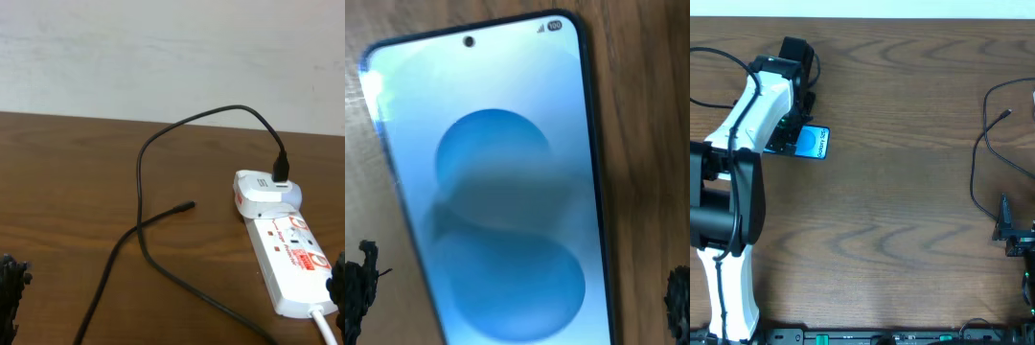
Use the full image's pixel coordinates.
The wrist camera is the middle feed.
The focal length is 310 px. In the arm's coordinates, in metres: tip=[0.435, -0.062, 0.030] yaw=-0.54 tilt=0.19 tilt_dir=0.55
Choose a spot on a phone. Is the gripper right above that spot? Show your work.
Phone: at (497, 182)
Spot straight below the gripper: (510, 235)
Offset right in the picture ≈ -0.004 m
Offset up in the picture ≈ 0.023 m
Picture right, in the arm's axes = (cos(yaw), sin(yaw)) = (cos(-0.54), sin(-0.54)) = (0.858, -0.514)
Picture up, in the arm's axes = (-sin(yaw), cos(yaw)) = (0.514, 0.858)
Move = offset right · picture right + offset up · picture up = -0.004 · (0.858, -0.514) + 0.023 · (0.514, 0.858) = (0.008, 0.022) m
Goal = tip + move = (0.435, -0.062) + (0.008, 0.022) = (0.443, -0.040) m
Distance to move = √(0.008² + 0.022²) = 0.023 m
Lined up (within 0.02 m)? 0.023 ≥ 0.02, so no
